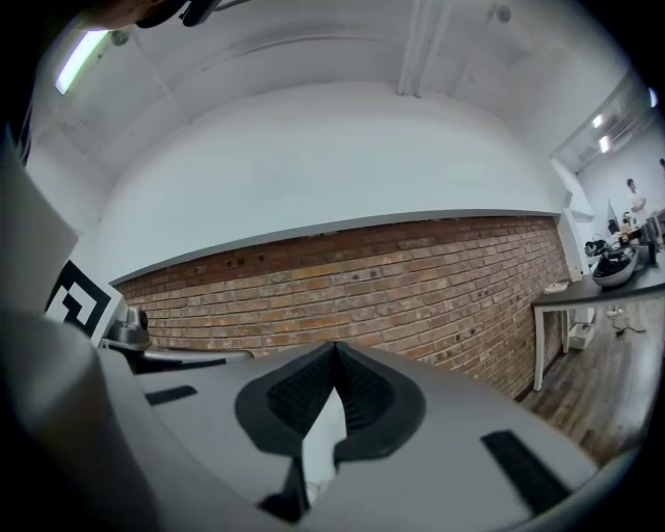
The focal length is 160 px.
Query: Point (434, 346) vs point (294, 134), which is nearer the lens? Format: JSON
Result: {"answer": "point (434, 346)"}
Query: What's the camera's distance to point (405, 179) (mm)? No need to be exact. Format: JSON
Result: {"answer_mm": 722}
Query: In three-dimensional space, how far apart are point (453, 314) and point (294, 134) (mm)? No need to be exact. Format: JSON
Result: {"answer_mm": 1416}
Query: what is distance of point (295, 259) to the camera
Use mm. No need to be exact. Format: JSON
Result: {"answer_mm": 769}
